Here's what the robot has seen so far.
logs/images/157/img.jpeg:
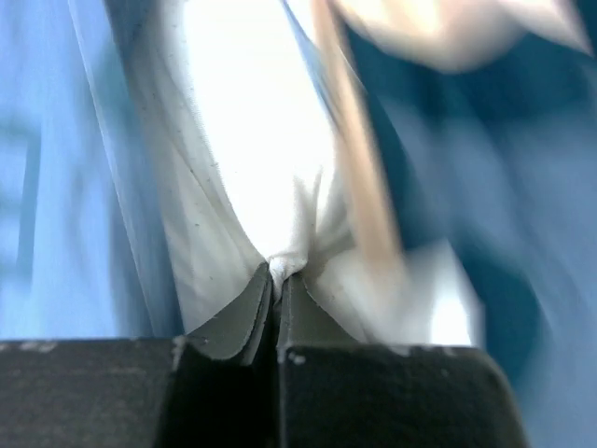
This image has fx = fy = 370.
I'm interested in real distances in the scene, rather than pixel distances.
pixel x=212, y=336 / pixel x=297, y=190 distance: 8.7 centimetres
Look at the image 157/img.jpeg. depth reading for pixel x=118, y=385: 3.1 centimetres
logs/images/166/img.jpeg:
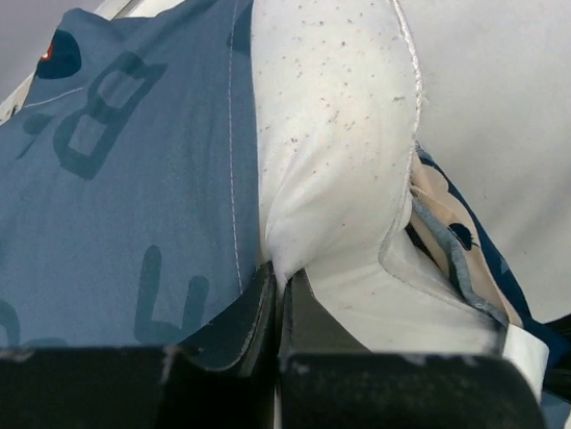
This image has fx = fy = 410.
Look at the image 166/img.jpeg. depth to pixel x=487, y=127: 41.5 centimetres
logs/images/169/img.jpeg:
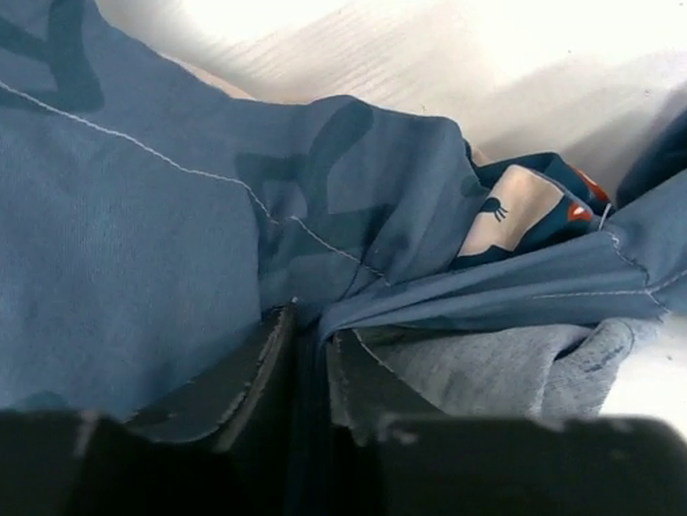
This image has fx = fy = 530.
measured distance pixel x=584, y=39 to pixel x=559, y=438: 25.7 centimetres
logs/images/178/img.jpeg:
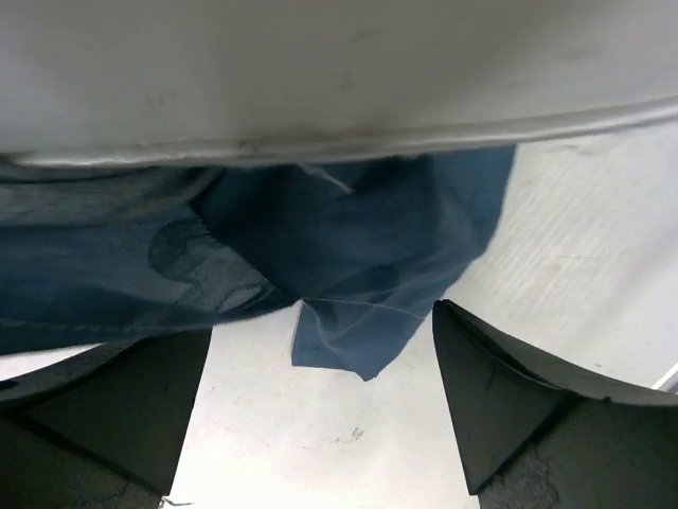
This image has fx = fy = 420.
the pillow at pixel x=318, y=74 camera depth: 15.7 centimetres
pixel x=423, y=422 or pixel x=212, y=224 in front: pixel x=212, y=224
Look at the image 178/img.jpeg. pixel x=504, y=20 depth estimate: 15.3 centimetres
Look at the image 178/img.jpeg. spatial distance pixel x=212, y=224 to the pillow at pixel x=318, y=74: 7.1 centimetres
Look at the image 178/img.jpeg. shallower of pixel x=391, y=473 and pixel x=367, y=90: pixel x=367, y=90
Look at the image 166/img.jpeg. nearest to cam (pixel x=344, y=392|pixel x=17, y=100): pixel x=344, y=392
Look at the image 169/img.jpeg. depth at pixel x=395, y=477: 3.2 centimetres
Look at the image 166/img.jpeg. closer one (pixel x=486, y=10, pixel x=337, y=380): pixel x=337, y=380
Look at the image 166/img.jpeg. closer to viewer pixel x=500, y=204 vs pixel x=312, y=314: pixel x=312, y=314
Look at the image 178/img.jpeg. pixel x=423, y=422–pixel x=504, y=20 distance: 20.5 centimetres
